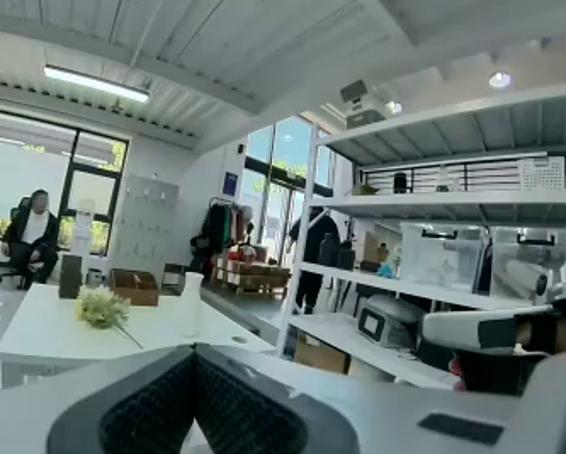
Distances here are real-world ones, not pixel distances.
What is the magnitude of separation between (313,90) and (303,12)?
858 millimetres

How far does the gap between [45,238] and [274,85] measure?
329.5 cm

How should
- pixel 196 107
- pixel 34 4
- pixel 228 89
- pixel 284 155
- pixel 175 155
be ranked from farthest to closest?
1. pixel 284 155
2. pixel 175 155
3. pixel 196 107
4. pixel 228 89
5. pixel 34 4

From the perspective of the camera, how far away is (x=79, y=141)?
10.548 feet

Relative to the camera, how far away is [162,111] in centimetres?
341.7

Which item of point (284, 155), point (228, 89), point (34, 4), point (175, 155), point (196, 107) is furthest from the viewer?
point (284, 155)

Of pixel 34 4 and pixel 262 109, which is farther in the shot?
pixel 262 109

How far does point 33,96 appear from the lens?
2338mm

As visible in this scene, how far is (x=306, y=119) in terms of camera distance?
6946 millimetres

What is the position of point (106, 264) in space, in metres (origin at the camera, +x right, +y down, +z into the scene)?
(-2.761, 0.637, 3.384)

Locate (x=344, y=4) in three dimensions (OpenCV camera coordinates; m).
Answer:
(0.578, -1.608, 1.627)

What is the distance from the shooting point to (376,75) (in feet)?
7.344

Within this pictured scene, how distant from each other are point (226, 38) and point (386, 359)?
264.3 centimetres

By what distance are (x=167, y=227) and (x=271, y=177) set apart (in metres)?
3.002

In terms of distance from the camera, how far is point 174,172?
4.269 m

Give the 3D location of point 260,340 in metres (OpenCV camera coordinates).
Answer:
(-0.061, 0.402, 0.877)

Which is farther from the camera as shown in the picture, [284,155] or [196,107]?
[284,155]

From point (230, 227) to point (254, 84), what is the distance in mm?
2522

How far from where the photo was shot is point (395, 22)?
1.601 m

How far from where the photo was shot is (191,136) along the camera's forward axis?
4.360 m

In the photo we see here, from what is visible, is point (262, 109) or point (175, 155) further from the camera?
point (175, 155)

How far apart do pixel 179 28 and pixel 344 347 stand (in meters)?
2.717

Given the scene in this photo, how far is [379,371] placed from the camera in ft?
4.350
